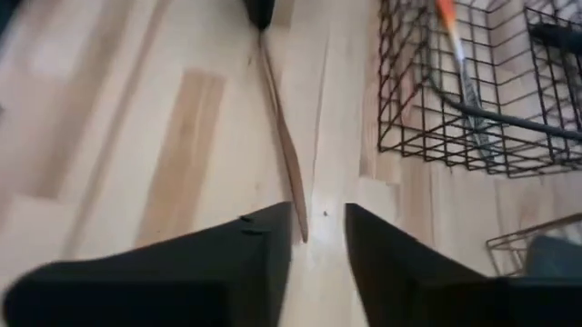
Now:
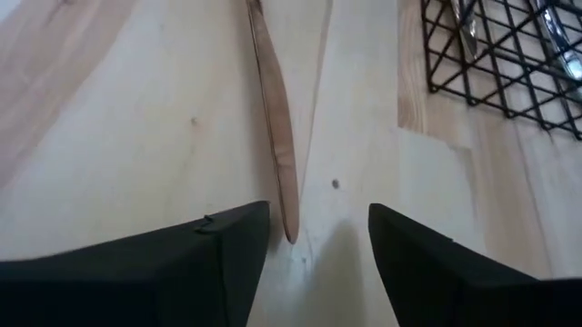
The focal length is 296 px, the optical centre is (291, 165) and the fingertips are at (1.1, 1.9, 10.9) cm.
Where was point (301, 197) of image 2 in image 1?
[309, 223]
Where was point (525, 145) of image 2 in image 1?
[434, 177]
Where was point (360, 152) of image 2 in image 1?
[338, 194]
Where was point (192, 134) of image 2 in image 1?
[256, 195]
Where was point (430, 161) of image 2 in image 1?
[375, 194]
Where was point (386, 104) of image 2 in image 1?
[353, 163]
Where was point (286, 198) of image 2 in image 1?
[302, 219]
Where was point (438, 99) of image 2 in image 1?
[384, 154]
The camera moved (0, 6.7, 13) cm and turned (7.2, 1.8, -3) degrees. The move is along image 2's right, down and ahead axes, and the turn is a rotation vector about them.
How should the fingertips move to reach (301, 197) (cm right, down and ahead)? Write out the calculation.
Same point in image 1: (309, 223)
Lens distortion: small
With the camera's turn undone = (309, 223) rotated by (-7.2, -1.8, 3) degrees = (296, 263)
Disparity in y = 263 − 197 = 66 px
Pixels from centre = 263 − 165 = 98 px
Depth = (focal length × move down − pixels from centre × move ahead) ÷ disparity = (296 × 6.7 − 98 × 13) ÷ 66 = (1983.2 − 1274) ÷ 66 = 709.2 ÷ 66 = 10.7 cm
Right of the camera = (x − centre x) × depth ÷ focal length = (301 − 291) × 10.7 ÷ 296 = 0.4 cm
Down from the camera = (y − centre y) × depth ÷ focal length = (197 − 165) × 10.7 ÷ 296 = 1.2 cm
Offset = (right, down, depth) − fingertips = (0.4, 1.2, 10.7) − (1.1, 1.9, 10.9) = (-0.7, -0.7, -0.2) cm
Is that point where the fingertips would close? yes
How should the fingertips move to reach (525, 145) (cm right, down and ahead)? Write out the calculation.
Same point in image 1: (434, 177)
Lens distortion: small
With the camera's turn undone = (434, 177) rotated by (-7.2, -1.8, 3) degrees = (423, 221)
Disparity in x = 423 − 525 = -102 px
Pixels from centre = 423 − 291 = 132 px
Depth = (focal length × move right − pixels from centre × move ahead) ÷ disparity = (296 × 0 − 132 × 13) ÷ (-102) = (0 − 1716) ÷ (-102) = -1716 ÷ (-102) = 16.8 cm
Right of the camera = (x − centre x) × depth ÷ focal length = (525 − 291) × 16.8 ÷ 296 = 13.3 cm
Down from the camera = (y − centre y) × depth ÷ focal length = (145 − 165) × 16.8 ÷ 296 = -1.1 cm
Offset = (right, down, depth) − fingertips = (13.3, -1.1, 16.8) − (1.1, 1.9, 10.9) = (12.2, -3.0, 5.9) cm
Is that point where the fingertips would close? no
